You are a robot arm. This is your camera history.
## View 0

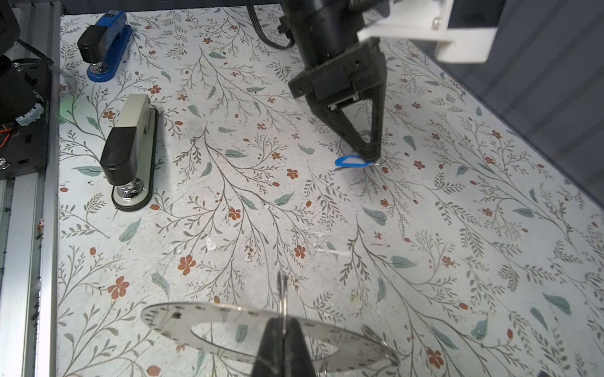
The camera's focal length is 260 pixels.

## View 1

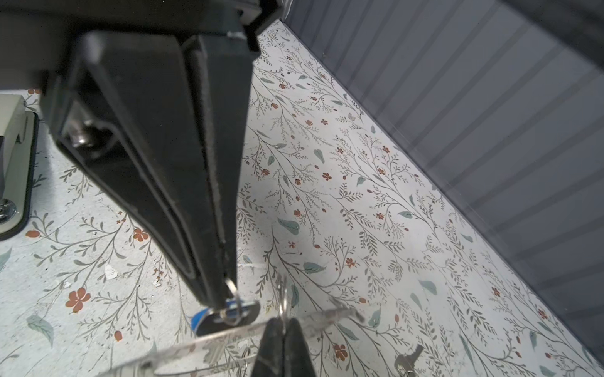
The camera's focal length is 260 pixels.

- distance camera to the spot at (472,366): 35.5 cm
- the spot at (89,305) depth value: 22.2 cm
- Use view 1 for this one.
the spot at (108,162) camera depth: 8.9 cm
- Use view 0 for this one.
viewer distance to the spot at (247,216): 31.0 cm
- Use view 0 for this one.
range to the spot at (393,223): 34.4 cm
